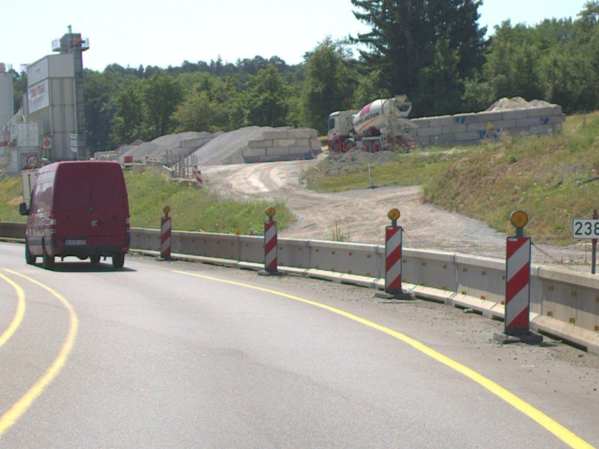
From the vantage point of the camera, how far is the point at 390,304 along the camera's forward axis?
2960cm

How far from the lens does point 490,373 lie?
18.0 meters

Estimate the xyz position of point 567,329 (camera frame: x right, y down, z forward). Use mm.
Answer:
(3125, 1221, 23266)

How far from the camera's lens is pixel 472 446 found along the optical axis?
41.4ft

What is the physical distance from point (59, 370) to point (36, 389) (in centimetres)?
184

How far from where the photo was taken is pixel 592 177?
78.8m

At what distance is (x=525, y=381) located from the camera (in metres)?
17.2

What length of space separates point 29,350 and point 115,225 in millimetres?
27049

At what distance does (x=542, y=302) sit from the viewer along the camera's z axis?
22605mm

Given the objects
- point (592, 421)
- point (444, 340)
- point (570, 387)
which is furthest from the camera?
point (444, 340)

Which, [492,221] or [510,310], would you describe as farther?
[492,221]

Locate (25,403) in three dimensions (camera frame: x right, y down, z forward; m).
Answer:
(-2.06, 1.34, 15.04)

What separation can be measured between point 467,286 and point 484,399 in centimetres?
1521

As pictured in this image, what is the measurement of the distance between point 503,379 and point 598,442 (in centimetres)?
455

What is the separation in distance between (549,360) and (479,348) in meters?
1.70

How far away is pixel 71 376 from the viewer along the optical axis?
57.6ft

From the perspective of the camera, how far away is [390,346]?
2151cm

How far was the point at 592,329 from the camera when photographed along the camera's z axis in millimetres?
22025

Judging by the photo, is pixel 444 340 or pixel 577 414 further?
pixel 444 340

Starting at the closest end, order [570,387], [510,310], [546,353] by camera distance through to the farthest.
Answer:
[570,387], [546,353], [510,310]

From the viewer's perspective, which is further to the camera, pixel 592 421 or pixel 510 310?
pixel 510 310

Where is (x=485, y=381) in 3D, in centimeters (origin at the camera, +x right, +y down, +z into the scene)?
(161, 134, 1719)

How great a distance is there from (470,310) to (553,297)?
11.6 ft
